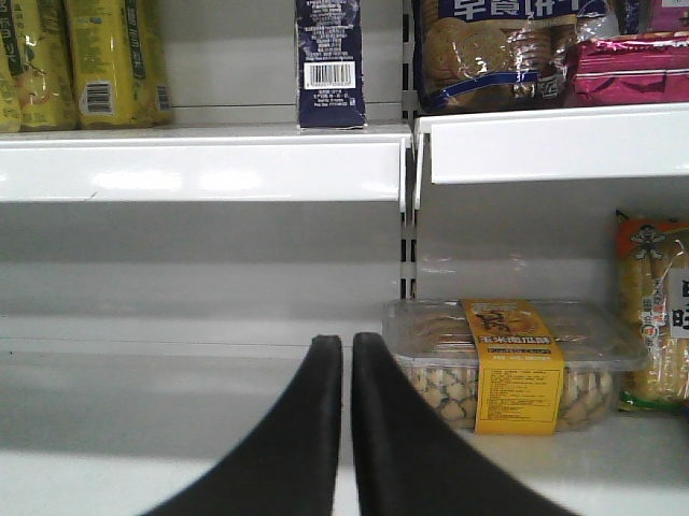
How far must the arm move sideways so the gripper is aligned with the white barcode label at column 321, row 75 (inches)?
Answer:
Left by 0.4 inches
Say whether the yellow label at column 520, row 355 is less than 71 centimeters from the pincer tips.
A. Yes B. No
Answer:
A.
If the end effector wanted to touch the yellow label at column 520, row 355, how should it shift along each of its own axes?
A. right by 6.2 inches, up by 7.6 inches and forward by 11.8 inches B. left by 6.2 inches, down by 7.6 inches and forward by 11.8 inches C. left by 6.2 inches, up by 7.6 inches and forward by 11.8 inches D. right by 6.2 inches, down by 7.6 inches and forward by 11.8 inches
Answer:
D.
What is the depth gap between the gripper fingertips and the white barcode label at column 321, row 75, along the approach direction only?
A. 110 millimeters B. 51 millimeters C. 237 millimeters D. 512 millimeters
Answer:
C.
